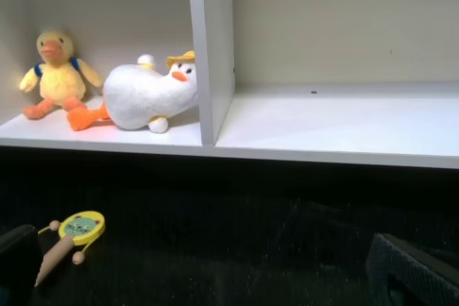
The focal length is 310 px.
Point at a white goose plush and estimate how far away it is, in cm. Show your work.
Position in the image: (147, 93)
Endpoints: (129, 65), (135, 128)
Apparent size = sqrt((135 - 129)^2 + (128 - 65)^2) = 63 px
Real size: about 7.3 cm
Depth = focal length * real size / apparent size = 310 * 7.3 / 63 = 35.9 cm
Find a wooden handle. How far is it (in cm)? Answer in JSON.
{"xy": [56, 259], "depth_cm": 30.3}
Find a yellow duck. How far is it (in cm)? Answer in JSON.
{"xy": [57, 74], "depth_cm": 44.7}
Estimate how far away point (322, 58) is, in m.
0.445
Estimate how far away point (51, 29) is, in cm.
45.9
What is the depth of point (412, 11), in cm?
39.3
